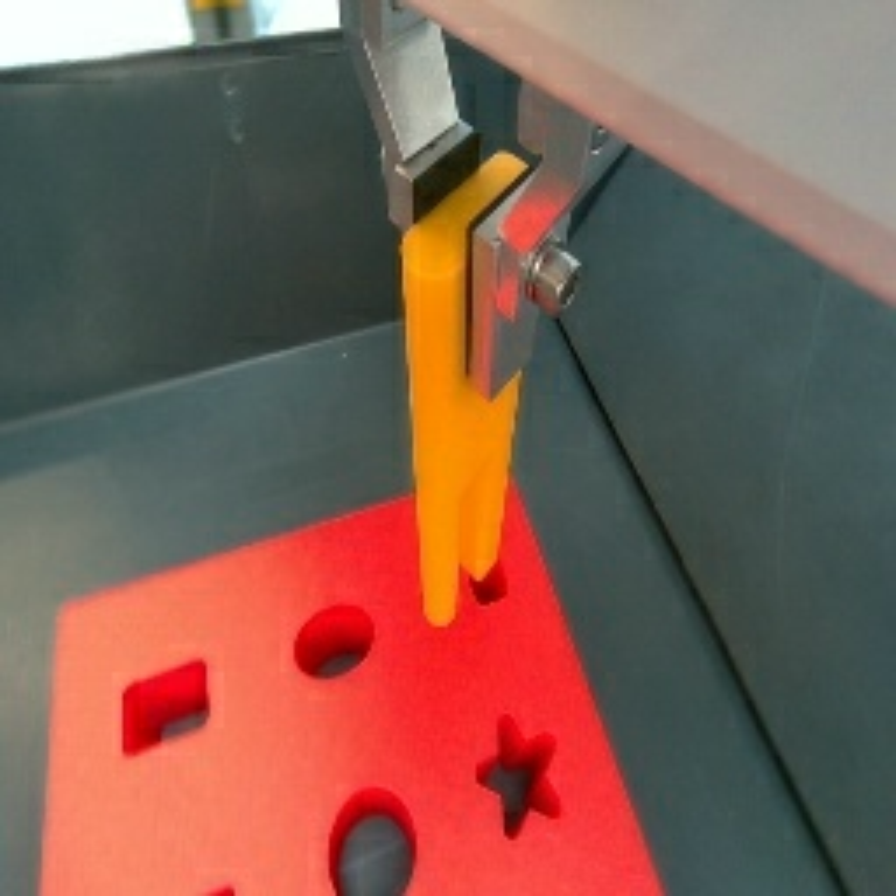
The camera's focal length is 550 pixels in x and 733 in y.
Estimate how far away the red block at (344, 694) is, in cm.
24.4
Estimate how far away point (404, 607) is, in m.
0.264
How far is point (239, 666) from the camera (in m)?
0.245
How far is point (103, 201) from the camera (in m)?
0.314
